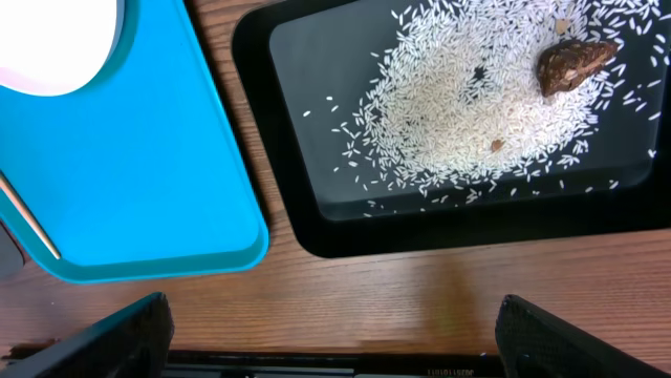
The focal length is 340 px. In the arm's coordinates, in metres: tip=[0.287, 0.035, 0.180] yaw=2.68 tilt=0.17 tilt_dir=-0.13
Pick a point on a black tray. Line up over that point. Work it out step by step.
Black tray: pixel (325, 200)
Where the gripper would land: (374, 120)
Gap right in the picture ≈ -0.039 m
Gap up in the picture ≈ -0.074 m
Picture right, in the arm's axes = (cos(yaw), sin(yaw)) = (cos(2.68), sin(2.68)) = (-0.895, 0.445)
Picture up, in the arm's axes = (-sin(yaw), cos(yaw)) = (-0.445, -0.895)
Move = gap right · picture right + gap up · picture up = -0.039 · (-0.895, 0.445) + (-0.074) · (-0.445, -0.895) = (0.068, 0.049) m
New position = tip + move = (0.287, 0.035) + (0.068, 0.049) = (0.355, 0.084) m
Length of the move = √(0.068² + 0.049²) = 0.084 m
Already lined up (within 0.02 m)? 0.084 ≥ 0.02, so no
